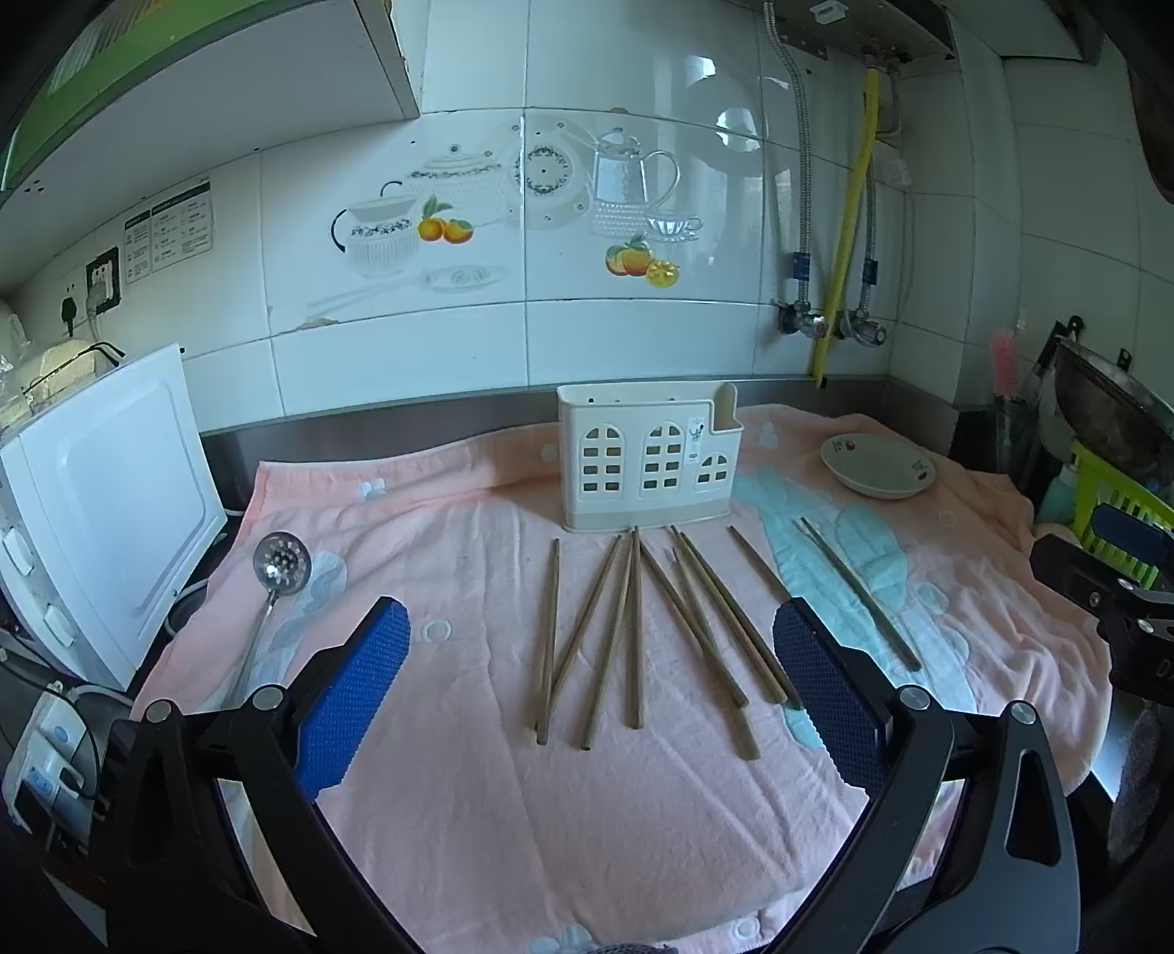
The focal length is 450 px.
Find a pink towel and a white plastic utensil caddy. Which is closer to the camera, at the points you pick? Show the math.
Pink towel: at (495, 842), depth: about 18.9 cm
White plastic utensil caddy: at (650, 455), depth: about 44.4 cm
Comparison: 18.9 < 44.4
Answer: pink towel
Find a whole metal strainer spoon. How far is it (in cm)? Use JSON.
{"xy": [279, 558], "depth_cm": 36.1}
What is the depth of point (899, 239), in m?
0.585
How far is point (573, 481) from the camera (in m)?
0.451
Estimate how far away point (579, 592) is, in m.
0.391
